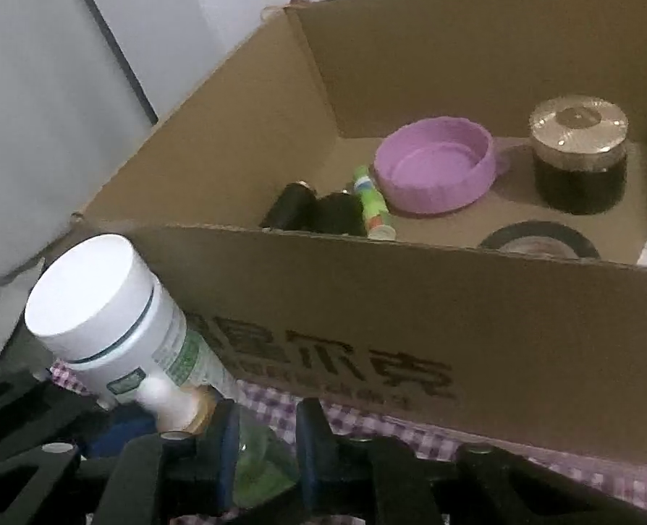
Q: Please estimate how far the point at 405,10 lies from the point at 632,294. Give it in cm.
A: 24.7 cm.
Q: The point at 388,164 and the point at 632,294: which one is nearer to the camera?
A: The point at 632,294.
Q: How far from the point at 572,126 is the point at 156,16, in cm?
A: 100.7 cm.
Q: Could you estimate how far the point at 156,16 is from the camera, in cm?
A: 102.3 cm.
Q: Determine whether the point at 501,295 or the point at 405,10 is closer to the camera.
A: The point at 501,295.
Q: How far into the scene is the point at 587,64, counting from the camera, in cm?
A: 27.5 cm.
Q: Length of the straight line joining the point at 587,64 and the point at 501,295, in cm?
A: 21.5 cm.
